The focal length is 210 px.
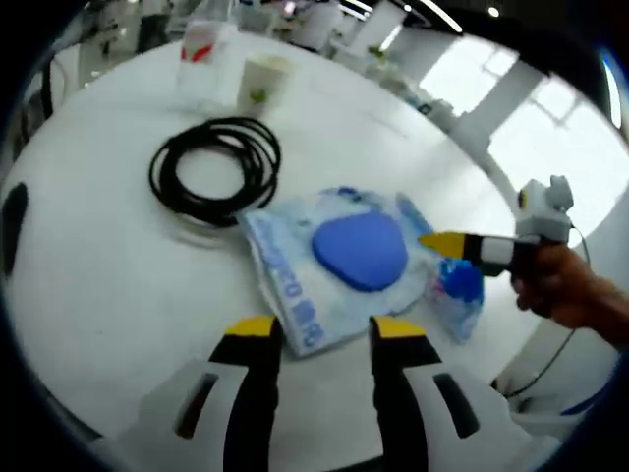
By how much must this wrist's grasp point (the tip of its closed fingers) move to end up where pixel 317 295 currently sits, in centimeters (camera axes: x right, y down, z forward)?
(0.0, -0.8, 0.8)

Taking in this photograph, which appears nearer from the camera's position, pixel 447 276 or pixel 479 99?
pixel 447 276

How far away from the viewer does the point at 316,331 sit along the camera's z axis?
116 mm

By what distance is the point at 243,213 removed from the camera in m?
0.125

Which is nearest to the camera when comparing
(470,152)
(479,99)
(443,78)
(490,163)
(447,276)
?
(447,276)

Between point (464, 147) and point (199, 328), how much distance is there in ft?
5.508

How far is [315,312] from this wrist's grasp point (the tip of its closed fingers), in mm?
2

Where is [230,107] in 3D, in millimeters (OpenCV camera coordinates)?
(-116, -156, 214)

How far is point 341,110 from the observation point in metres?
0.357

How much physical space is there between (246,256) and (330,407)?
119 mm

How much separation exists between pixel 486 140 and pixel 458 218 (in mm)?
1461

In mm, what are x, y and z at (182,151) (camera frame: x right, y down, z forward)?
(-117, -66, 138)

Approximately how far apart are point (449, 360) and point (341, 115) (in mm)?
408

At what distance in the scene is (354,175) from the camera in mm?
245

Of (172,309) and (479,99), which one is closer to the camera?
(172,309)

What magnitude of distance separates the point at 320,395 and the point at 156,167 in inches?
8.36

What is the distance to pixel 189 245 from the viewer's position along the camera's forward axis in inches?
4.63

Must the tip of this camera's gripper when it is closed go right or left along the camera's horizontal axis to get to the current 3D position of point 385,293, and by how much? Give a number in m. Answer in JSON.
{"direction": "right", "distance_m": 0.055}

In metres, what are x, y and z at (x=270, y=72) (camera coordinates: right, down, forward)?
(-0.049, -0.152, 0.154)

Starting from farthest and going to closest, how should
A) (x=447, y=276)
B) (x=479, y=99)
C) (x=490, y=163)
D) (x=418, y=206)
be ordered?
1. (x=479, y=99)
2. (x=490, y=163)
3. (x=418, y=206)
4. (x=447, y=276)

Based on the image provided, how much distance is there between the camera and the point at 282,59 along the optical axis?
184mm

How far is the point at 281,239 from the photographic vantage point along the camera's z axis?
0.140 meters

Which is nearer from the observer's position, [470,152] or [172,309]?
[172,309]

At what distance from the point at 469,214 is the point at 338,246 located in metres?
0.425

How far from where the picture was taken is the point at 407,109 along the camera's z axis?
787 mm

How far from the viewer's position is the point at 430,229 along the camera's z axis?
22.9cm

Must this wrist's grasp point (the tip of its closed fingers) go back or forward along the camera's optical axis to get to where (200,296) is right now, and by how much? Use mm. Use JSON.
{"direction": "back", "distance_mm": 18}
